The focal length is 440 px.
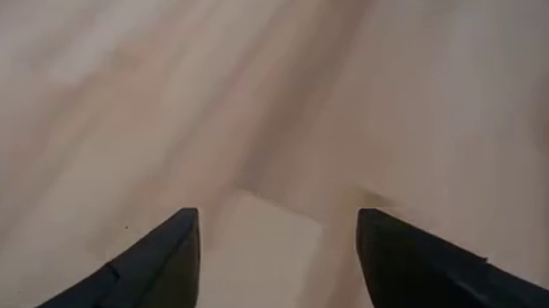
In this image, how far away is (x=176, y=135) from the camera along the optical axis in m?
0.204

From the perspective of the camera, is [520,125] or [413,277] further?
[520,125]

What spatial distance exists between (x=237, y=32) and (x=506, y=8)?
197mm

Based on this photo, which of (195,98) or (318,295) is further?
(195,98)

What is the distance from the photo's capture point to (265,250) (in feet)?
0.577

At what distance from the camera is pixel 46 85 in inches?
8.23

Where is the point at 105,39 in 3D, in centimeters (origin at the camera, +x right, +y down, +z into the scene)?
(-9.5, -6.4, 23.5)

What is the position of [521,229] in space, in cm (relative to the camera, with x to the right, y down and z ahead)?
(11.0, 3.4, 20.3)

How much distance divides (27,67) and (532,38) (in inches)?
12.21

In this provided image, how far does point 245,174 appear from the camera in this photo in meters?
0.197

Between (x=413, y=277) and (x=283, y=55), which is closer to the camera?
(x=413, y=277)

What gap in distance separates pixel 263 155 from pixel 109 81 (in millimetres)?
89

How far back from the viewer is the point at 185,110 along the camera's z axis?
21.4 cm

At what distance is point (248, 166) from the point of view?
0.200m

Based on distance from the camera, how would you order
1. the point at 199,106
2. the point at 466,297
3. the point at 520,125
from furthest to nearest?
the point at 520,125 > the point at 199,106 > the point at 466,297

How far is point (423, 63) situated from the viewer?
0.870 feet

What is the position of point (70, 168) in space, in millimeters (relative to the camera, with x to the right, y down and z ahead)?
(-89, 6, 183)

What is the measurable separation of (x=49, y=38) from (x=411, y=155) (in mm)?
202

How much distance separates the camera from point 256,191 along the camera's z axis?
0.630 ft

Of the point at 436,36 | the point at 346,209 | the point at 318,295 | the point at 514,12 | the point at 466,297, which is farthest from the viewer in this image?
the point at 514,12

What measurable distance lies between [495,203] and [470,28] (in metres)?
0.138

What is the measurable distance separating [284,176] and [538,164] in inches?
5.18

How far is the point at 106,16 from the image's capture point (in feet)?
0.812
